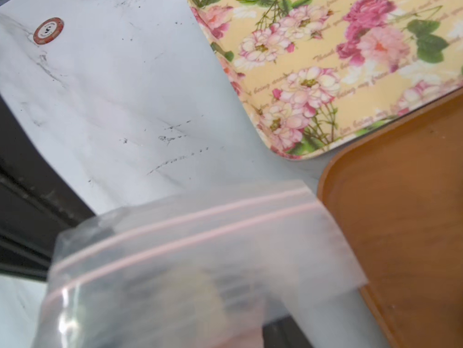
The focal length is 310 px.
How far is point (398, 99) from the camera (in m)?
0.195
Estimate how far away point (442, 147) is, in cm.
17.3
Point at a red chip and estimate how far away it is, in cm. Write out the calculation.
Pixel: (50, 29)
Edge pixels: (35, 43), (60, 19)
Span in the image = √((60 − 35)² + (43 − 19)²) = 35 px
True span ≈ 4.0 cm
Depth = focal length × true span / span in the image = 310 × 4.0 / 35 = 35.4 cm
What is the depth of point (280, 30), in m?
0.253
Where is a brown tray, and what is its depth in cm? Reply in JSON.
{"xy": [429, 215], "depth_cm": 16.0}
